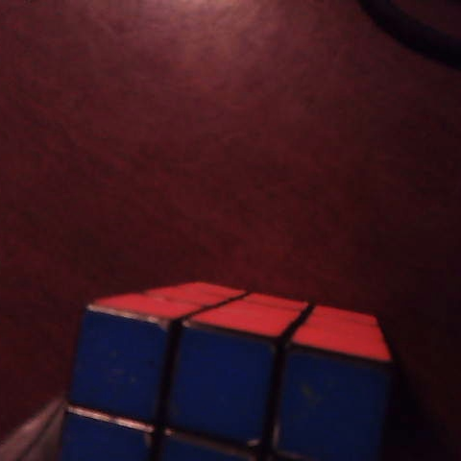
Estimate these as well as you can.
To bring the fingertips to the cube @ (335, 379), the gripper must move 0.020m to the right, 0.023m up and 0.013m back.
